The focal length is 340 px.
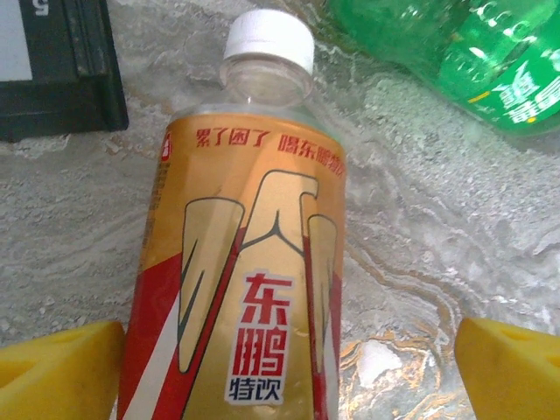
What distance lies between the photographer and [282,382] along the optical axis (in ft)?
0.250

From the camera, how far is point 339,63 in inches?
6.26

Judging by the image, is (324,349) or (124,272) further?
(124,272)

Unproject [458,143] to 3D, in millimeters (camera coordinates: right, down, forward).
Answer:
(90, -34, 175)

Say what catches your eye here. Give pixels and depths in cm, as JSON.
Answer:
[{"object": "white cap", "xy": [271, 37], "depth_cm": 10.0}]

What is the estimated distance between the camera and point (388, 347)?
0.151 meters

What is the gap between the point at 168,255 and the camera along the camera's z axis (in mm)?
78

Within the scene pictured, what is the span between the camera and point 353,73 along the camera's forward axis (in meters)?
0.161

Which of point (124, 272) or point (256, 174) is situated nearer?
point (256, 174)

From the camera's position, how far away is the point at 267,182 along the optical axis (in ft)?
0.273

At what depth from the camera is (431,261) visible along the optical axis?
162 mm

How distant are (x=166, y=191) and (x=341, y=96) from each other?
0.343ft

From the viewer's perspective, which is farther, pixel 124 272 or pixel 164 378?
pixel 124 272

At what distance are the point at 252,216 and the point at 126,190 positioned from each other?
2.68 inches

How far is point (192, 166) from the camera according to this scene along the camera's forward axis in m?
0.080

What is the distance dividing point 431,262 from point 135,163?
0.137 m

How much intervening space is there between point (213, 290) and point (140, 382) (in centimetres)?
2.5

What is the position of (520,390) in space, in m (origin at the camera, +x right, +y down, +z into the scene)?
(0.048, 0.036, 0.068)
